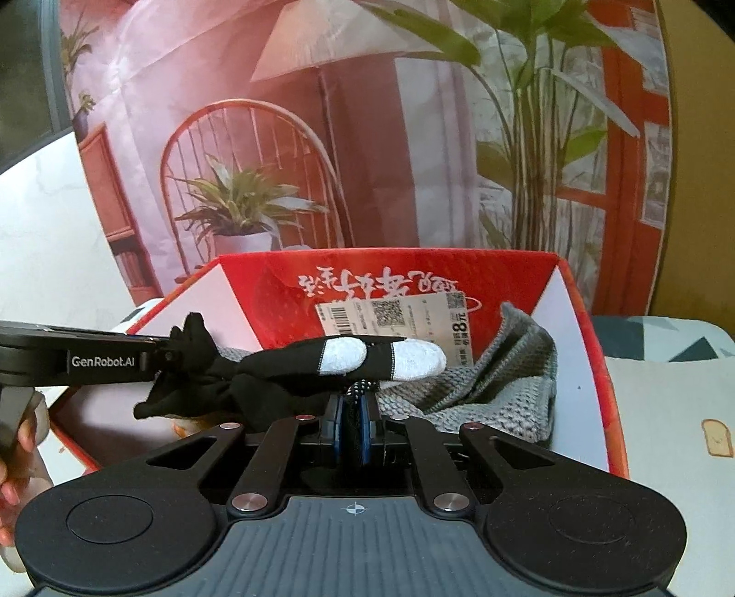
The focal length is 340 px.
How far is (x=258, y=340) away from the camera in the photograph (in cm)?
37.4

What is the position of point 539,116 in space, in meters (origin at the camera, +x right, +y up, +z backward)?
(0.252, 0.269, -0.344)

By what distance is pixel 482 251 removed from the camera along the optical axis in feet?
0.769

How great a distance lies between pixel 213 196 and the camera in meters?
0.604

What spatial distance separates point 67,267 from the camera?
875mm

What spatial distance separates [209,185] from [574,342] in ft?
2.131

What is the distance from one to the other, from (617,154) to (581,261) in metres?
0.175

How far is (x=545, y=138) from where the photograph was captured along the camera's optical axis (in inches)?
14.09

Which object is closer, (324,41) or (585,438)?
(585,438)

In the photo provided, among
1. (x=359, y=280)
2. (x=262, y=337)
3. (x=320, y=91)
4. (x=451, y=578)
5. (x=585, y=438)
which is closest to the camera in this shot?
(x=451, y=578)

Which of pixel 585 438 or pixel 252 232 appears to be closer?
pixel 585 438

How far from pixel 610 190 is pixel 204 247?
765 mm

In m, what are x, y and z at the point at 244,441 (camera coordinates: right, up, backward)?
(-0.028, -0.033, -0.085)

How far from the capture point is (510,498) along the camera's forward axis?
0.174 feet

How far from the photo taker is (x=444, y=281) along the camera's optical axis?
10.10 inches

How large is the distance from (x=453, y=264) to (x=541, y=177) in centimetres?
28.4

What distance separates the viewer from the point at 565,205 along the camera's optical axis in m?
0.395
